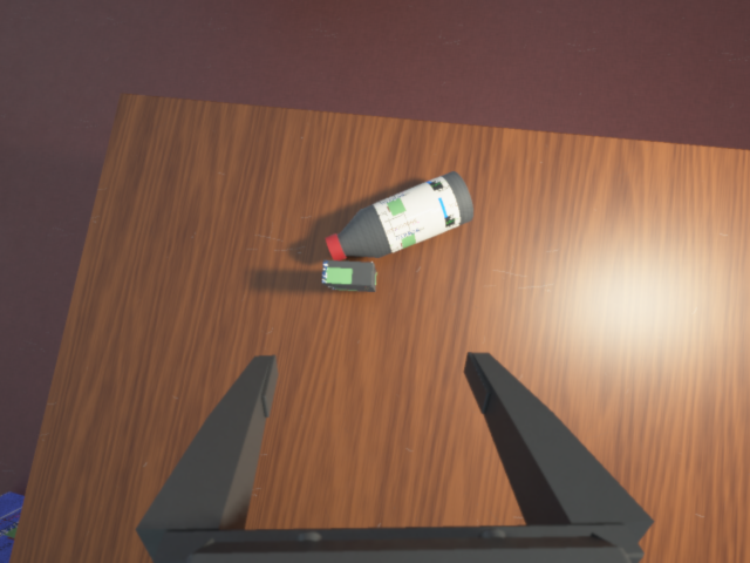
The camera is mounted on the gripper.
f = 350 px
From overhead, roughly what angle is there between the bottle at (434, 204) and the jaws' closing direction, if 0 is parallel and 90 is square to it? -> Around 20 degrees
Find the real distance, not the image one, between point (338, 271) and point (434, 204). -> Around 12.0cm
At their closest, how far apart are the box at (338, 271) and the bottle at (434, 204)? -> Around 0.6cm
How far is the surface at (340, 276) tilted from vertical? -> Around 90 degrees
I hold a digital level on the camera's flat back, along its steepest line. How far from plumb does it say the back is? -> Around 84 degrees
